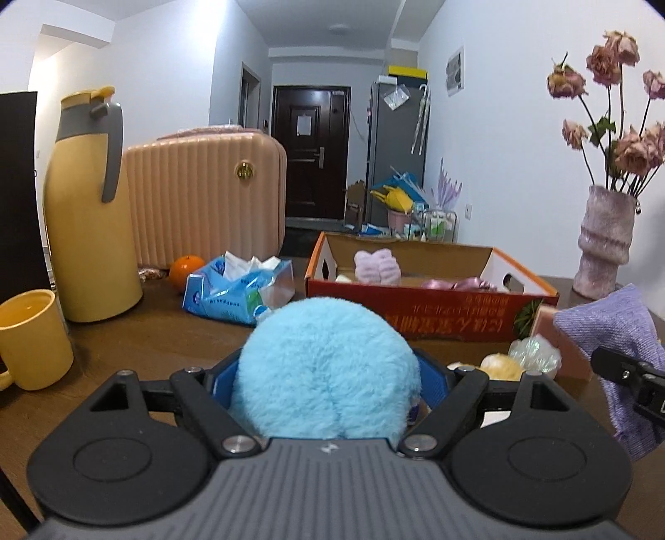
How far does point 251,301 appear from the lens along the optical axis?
0.360 meters

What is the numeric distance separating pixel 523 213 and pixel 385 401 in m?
1.363

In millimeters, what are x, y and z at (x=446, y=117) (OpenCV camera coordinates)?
(908, -1266, 2106)

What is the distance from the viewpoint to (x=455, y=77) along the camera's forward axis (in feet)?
5.772

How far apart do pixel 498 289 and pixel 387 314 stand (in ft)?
0.873

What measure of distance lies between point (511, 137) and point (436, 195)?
4.005 feet

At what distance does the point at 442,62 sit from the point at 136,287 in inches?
108.77

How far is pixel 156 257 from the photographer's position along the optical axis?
1.576 feet

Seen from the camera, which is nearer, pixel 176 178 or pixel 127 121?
pixel 176 178

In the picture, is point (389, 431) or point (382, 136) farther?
point (382, 136)

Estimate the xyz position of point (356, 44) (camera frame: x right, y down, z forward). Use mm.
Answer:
(338, -3186, 3363)

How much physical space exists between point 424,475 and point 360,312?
0.294ft

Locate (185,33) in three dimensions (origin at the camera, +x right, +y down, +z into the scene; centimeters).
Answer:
(-132.4, -222.1, 193.4)

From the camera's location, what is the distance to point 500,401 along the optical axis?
0.288 ft

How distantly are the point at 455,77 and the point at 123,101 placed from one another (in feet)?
9.603

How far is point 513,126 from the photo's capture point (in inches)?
45.67

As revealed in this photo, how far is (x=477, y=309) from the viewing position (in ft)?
1.090

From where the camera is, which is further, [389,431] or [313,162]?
[313,162]

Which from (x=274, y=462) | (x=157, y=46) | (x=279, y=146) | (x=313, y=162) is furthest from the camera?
(x=313, y=162)

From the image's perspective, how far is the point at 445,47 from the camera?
1930mm

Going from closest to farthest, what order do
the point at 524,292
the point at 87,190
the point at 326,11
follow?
the point at 87,190 < the point at 524,292 < the point at 326,11

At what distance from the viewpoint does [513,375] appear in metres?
0.209

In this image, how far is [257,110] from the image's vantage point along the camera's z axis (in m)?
3.543
